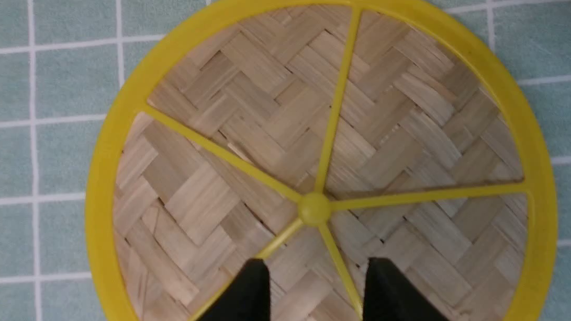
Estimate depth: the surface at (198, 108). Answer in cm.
Estimated at 22.2 cm.
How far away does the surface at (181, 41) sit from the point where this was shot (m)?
It's roughly 0.233 m from the lens.
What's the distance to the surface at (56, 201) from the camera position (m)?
The surface at (56, 201) sits about 0.246 m away.
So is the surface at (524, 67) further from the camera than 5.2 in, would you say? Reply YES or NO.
YES
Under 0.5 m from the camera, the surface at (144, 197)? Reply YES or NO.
YES
